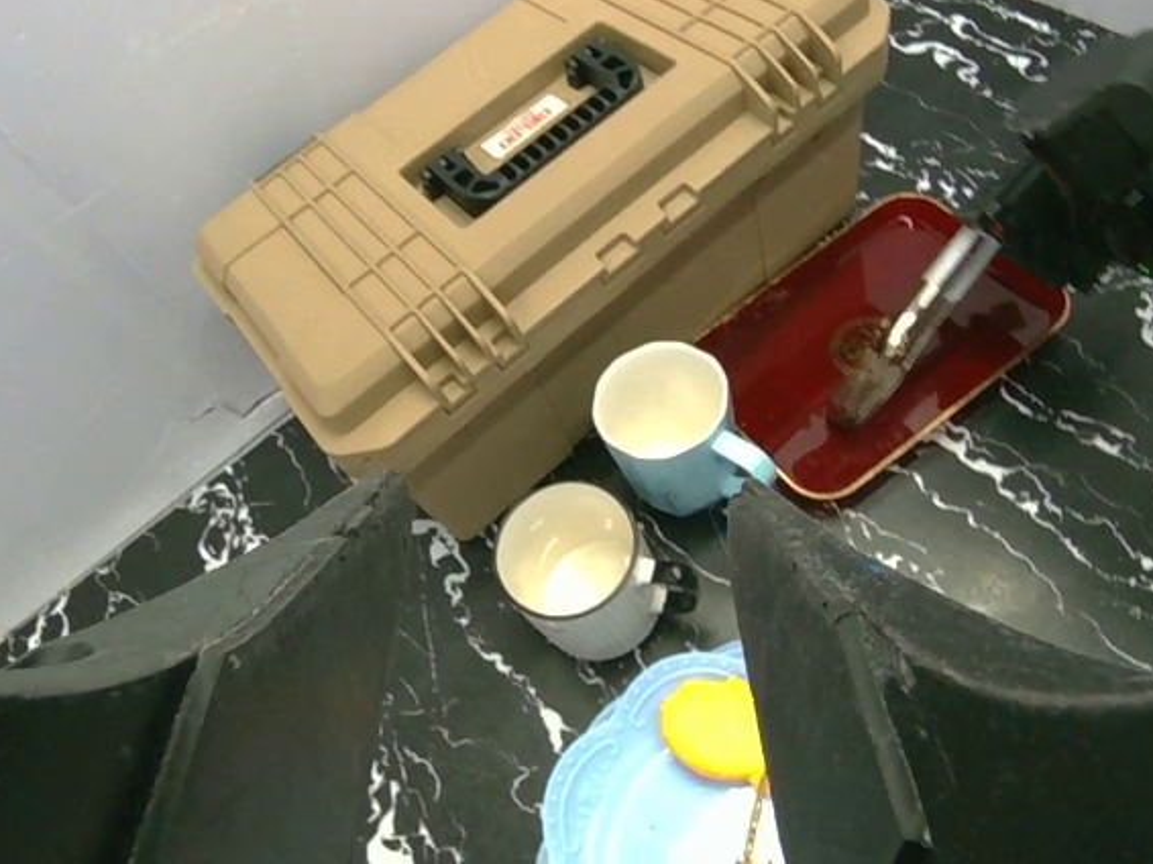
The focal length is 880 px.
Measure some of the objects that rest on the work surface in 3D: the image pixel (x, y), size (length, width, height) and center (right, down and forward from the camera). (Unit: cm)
1. white mug: [571, 557]; [10.2, 8.3, 9.5]; [1.3, 9.7, 55.3] cm

